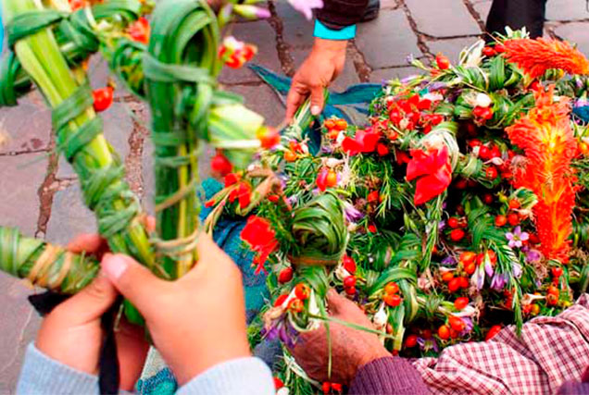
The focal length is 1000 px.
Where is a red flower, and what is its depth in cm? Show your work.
Position in the image: (429, 173)
Endpoints: (422, 203), (435, 148)
Apparent size = √((435 - 422)² + (203 - 148)²) = 57 px
Actual size ≈ 7.7 cm
Distance = focal length × actual size / apparent size = 1000 × 7.7 / 57 = 135.1 cm
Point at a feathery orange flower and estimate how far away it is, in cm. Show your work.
Position in the image: (548, 169)
Endpoints: (541, 92), (559, 260)
Apparent size = √((559 - 541)² + (260 - 92)²) = 169 px
Actual size ≈ 22.9 cm
Distance = focal length × actual size / apparent size = 1000 × 22.9 / 169 = 135.5 cm
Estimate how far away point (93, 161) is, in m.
0.95
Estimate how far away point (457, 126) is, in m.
1.46
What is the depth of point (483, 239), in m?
1.39
